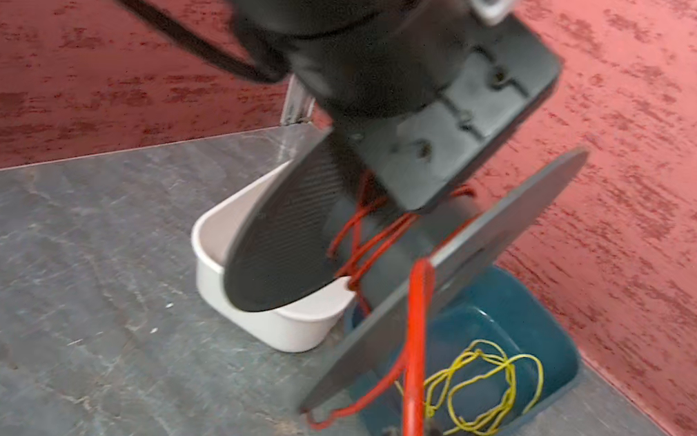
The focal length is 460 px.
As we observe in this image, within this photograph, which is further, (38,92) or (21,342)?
(38,92)

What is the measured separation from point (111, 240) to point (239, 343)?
0.171 meters

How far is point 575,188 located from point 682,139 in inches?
4.99

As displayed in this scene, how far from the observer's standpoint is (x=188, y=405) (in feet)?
1.326

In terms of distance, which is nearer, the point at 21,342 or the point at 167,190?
the point at 21,342

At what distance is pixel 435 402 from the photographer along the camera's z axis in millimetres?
460

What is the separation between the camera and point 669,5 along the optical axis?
0.428m

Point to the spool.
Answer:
[281,241]

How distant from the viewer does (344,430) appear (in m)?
0.422

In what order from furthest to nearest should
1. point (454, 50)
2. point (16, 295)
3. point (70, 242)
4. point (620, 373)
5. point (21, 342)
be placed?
point (620, 373), point (70, 242), point (16, 295), point (21, 342), point (454, 50)

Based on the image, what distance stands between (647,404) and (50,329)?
0.643 m

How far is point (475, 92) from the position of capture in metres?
0.143

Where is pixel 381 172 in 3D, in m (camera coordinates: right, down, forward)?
(0.012, -0.014, 0.150)

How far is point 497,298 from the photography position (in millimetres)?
554

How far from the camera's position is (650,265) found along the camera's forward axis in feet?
1.657

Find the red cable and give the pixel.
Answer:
[417, 334]

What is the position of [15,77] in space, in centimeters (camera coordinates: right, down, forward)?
(-36.1, -14.7, 55.4)

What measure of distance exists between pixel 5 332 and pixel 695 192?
64.8 cm

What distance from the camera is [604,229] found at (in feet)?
1.751
